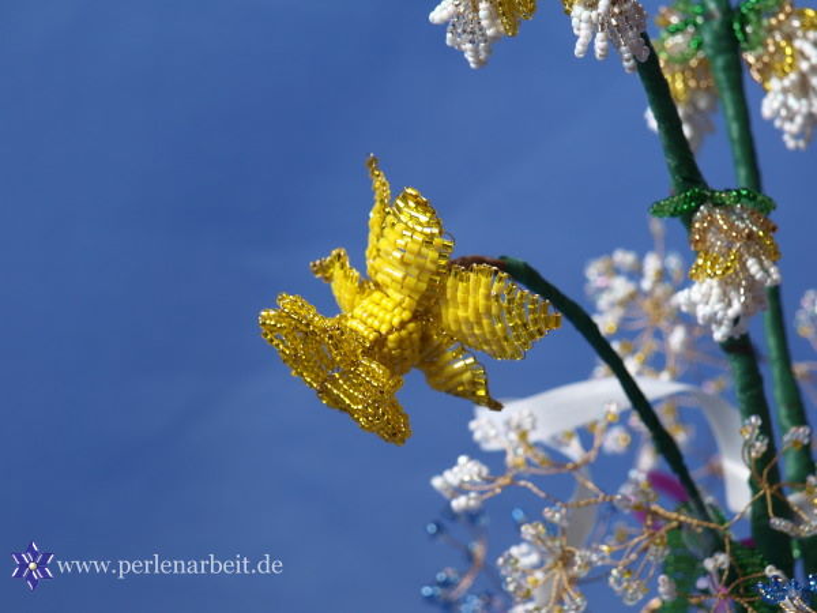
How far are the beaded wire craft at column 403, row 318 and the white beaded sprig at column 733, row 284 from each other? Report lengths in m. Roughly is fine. 0.07 m
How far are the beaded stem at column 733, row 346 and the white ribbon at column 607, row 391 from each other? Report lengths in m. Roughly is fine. 0.06 m
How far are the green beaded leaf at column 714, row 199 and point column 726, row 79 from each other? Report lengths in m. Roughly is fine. 0.07 m
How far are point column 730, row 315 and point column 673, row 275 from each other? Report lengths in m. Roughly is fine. 0.16 m
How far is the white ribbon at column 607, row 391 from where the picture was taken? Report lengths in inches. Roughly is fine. 16 in
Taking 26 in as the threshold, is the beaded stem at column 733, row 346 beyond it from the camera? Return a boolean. false
